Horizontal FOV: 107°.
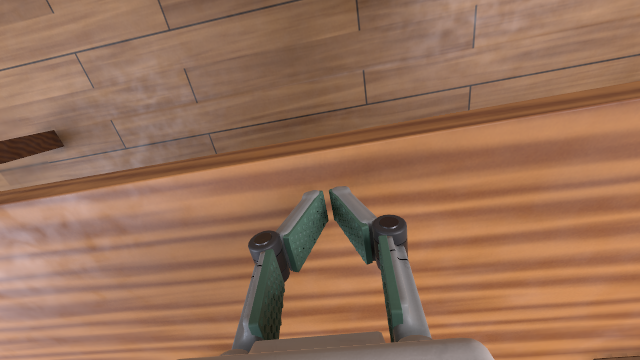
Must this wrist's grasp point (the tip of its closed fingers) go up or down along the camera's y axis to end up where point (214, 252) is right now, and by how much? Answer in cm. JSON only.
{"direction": "down", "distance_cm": 5.0}

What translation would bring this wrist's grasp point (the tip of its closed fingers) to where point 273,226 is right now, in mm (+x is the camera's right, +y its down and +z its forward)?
(-48, 22, 56)

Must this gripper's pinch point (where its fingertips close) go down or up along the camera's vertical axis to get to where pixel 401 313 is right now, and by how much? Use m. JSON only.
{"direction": "down", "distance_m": 0.021}

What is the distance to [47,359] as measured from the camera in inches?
12.34

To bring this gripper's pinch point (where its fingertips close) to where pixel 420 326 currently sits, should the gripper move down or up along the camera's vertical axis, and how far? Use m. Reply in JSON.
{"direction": "down", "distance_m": 0.026}

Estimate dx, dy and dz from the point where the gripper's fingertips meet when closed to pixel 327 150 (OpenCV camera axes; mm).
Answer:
(0, -43, 25)

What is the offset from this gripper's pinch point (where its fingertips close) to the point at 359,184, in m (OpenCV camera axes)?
(0.026, -0.017, 0.036)

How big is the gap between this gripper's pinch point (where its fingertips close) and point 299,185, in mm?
47

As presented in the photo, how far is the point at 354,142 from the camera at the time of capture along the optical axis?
18.6 centimetres

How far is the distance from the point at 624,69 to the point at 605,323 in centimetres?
106.5

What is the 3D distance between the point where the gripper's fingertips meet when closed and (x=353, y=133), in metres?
0.09

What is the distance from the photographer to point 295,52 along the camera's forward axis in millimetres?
819

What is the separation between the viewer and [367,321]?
261 mm

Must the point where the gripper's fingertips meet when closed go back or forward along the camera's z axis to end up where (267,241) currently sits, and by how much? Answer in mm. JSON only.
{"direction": "back", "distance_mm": 42}

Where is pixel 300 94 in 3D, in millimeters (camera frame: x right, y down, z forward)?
(-72, -317, 875)

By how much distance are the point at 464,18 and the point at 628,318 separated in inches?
33.66

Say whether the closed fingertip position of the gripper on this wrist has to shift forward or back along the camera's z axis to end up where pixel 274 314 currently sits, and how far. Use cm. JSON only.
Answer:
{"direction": "back", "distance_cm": 6.1}

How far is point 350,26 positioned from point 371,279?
0.82 m

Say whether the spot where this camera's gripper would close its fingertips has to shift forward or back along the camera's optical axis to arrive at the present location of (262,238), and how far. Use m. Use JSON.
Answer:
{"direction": "back", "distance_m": 0.038}

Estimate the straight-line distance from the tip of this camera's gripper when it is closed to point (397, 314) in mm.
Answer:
88
